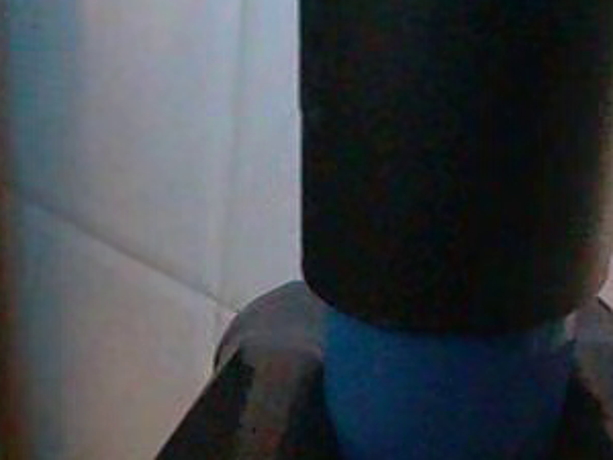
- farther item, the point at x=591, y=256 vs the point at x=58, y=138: the point at x=58, y=138
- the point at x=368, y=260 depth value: 6 cm
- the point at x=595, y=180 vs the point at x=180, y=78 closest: the point at x=595, y=180
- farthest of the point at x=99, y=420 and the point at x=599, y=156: the point at x=99, y=420
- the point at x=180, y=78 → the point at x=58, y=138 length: 9 cm
